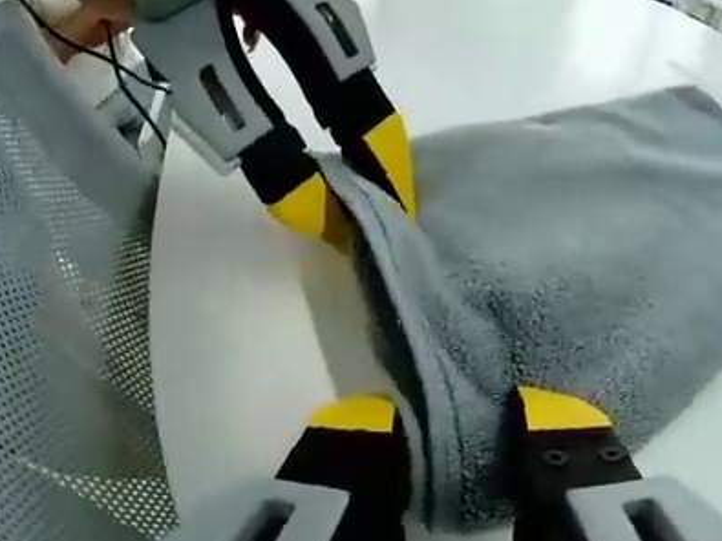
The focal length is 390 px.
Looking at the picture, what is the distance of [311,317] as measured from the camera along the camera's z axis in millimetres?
151

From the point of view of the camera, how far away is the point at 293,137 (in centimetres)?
13.5

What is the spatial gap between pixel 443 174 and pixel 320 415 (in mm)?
130

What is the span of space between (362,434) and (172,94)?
12.0cm

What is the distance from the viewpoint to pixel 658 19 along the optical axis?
483mm

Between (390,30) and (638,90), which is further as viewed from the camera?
(390,30)

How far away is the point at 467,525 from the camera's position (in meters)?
0.09

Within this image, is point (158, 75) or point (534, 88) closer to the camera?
point (158, 75)

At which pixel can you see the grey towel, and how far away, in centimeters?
[613,251], 14.1 centimeters

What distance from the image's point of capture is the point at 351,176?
15.5cm

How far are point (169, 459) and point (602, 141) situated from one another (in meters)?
0.26

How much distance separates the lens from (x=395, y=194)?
0.533 feet

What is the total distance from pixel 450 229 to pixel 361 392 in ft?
0.26

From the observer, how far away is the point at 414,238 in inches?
5.90

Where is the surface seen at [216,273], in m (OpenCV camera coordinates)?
(-0.066, 0.003, 0.168)

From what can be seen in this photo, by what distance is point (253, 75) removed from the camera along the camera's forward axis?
0.13 metres

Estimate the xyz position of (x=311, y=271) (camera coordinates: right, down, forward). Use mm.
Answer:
(-21, 1, 164)

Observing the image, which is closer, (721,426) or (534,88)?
(721,426)
